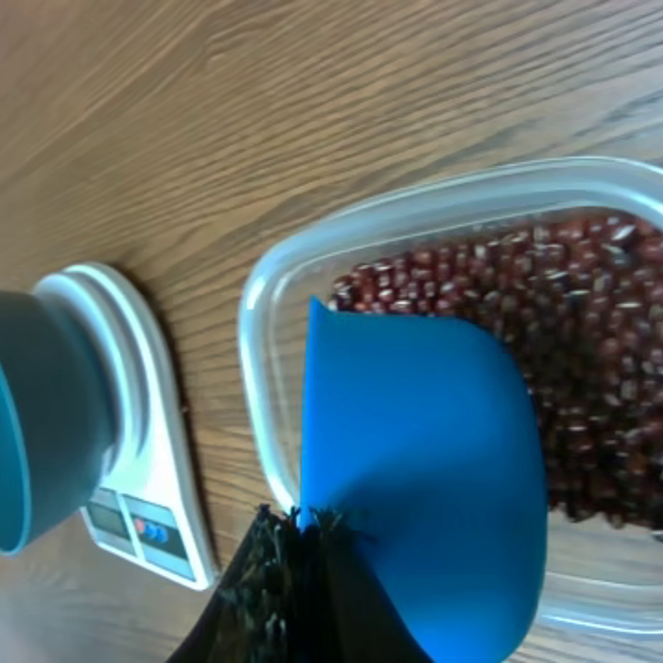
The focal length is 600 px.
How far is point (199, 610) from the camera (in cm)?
41.9
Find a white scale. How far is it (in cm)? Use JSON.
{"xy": [142, 514], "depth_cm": 41.2}
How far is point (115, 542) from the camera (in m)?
0.458
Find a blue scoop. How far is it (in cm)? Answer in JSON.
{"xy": [420, 430], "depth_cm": 11.4}
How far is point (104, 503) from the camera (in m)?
0.450
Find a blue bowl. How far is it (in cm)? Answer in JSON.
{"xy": [15, 385], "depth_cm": 30.8}
